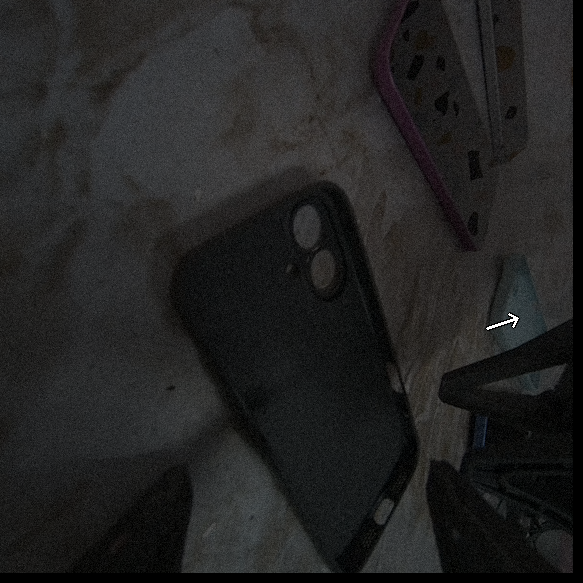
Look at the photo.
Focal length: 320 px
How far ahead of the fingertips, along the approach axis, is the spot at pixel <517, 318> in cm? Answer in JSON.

{"estimate_cm": 20.7}

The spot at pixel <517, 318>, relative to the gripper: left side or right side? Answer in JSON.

{"estimate": "right"}

